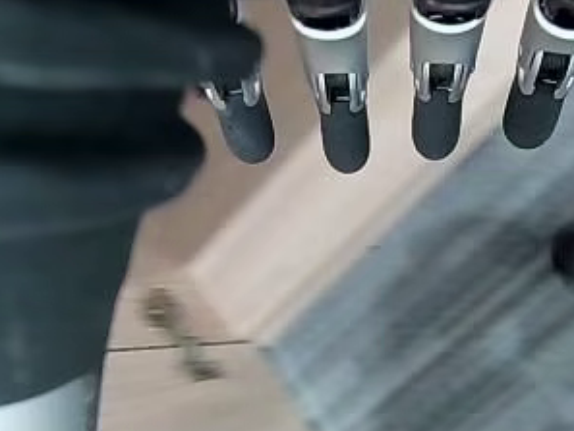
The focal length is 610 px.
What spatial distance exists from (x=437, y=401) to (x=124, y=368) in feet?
1.064

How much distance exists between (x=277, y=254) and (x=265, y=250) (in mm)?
14

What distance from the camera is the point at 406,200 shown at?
61.7cm

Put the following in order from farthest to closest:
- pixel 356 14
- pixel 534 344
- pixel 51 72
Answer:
pixel 534 344 > pixel 356 14 > pixel 51 72

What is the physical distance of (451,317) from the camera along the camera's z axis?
0.620 metres

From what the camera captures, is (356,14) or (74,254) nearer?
(74,254)

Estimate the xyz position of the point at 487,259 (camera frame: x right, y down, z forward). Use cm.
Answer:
(20.6, 4.5, 61.0)

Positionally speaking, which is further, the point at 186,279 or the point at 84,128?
the point at 186,279

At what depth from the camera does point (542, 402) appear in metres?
0.572

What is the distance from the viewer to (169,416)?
1.669ft

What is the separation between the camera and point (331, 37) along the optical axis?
0.141 metres

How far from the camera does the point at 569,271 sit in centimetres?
56.9

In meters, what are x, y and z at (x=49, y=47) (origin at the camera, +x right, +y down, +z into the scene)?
(-0.017, -0.012, 0.047)

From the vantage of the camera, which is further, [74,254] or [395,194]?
[395,194]

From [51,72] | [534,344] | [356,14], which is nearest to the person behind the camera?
[51,72]

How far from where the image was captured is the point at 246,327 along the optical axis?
2.097ft

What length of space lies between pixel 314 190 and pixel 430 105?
0.436 m

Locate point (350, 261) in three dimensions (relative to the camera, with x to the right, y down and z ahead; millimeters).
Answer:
(68, 49, 642)

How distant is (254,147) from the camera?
17.9 cm

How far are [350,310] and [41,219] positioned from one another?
63.6 cm

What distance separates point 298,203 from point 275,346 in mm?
188

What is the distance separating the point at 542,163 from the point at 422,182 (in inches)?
4.68

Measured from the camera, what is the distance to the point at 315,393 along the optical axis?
67.6 centimetres
